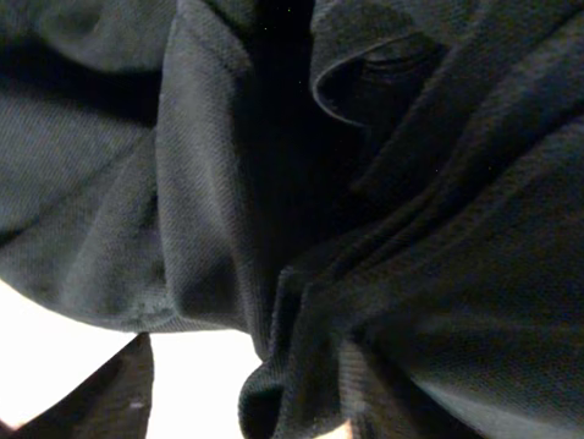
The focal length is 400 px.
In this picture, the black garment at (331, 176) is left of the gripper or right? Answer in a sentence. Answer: In the photo, the black garment at (331, 176) is found to the right of the gripper.
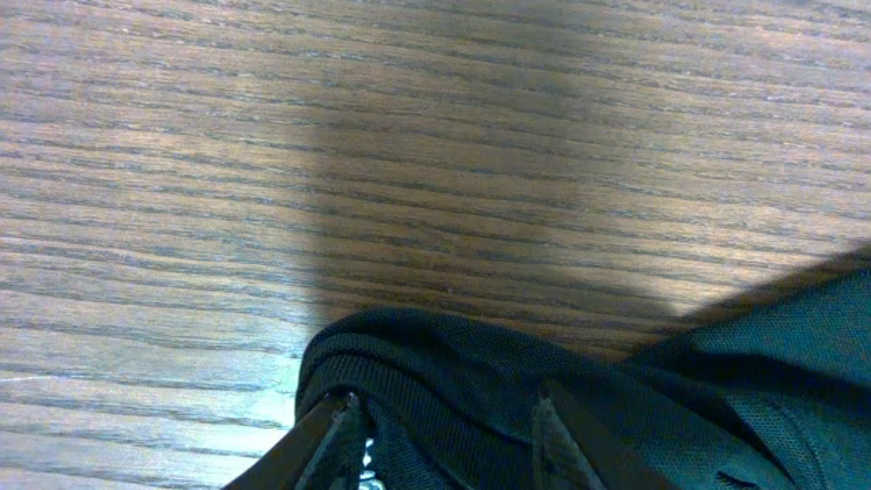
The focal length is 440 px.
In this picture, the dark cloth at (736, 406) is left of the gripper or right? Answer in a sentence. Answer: In the photo, the dark cloth at (736, 406) is found to the right of the gripper.
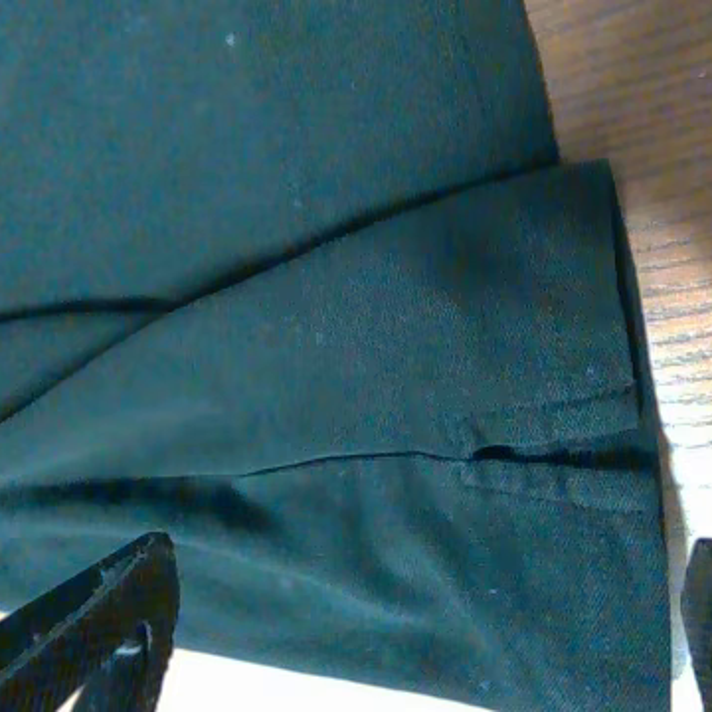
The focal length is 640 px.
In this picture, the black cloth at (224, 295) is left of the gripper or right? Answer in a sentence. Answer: In the photo, the black cloth at (224, 295) is found to the left of the gripper.
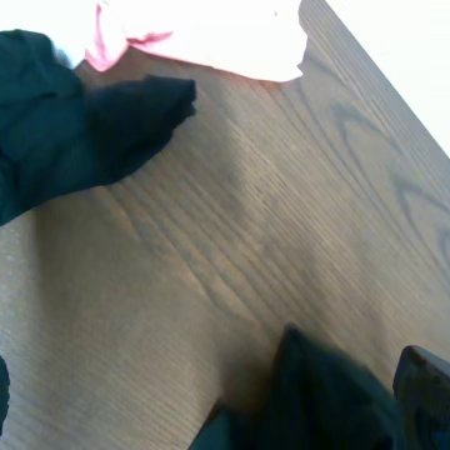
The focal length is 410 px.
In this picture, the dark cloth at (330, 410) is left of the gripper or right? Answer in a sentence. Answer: In the photo, the dark cloth at (330, 410) is found to the right of the gripper.
